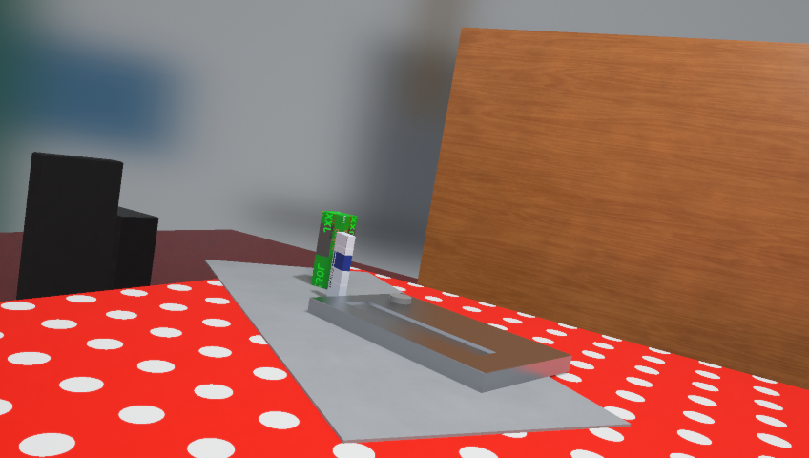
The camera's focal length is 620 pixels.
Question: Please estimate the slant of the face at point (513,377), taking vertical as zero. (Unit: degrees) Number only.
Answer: 0

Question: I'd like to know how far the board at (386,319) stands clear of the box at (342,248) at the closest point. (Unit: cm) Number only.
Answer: 2

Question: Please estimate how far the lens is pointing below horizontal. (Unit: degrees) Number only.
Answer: 6

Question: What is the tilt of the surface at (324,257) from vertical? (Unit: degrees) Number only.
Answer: 0

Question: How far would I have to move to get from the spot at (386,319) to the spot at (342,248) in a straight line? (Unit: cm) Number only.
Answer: 11

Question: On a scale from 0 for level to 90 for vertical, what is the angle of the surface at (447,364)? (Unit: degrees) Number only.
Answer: 90

